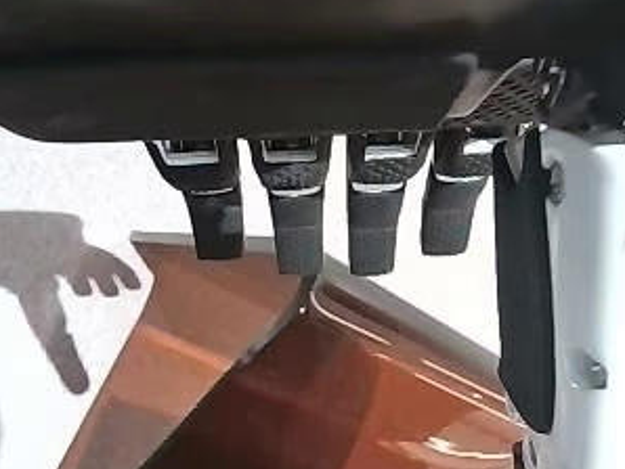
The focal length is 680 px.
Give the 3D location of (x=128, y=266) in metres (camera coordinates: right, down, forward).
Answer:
(-0.169, 0.032, 0.630)

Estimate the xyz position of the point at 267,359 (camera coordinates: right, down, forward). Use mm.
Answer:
(-22, 60, 319)

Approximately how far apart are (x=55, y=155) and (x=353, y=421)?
1.230 feet

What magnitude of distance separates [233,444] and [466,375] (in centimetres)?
13.4

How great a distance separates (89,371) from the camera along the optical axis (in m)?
0.59

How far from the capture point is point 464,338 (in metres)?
0.36

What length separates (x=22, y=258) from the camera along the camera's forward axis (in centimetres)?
58.0

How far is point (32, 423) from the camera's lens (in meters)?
0.56

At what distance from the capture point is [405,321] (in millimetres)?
332

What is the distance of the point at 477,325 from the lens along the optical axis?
843 millimetres

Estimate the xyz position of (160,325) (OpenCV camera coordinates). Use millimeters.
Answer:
(-144, 88, 637)

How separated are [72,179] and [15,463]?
0.816 feet

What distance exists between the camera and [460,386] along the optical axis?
0.37m

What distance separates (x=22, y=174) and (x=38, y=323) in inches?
5.00

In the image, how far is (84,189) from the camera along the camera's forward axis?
61.9 cm

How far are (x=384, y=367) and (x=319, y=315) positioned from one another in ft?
0.22

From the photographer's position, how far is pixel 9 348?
562mm
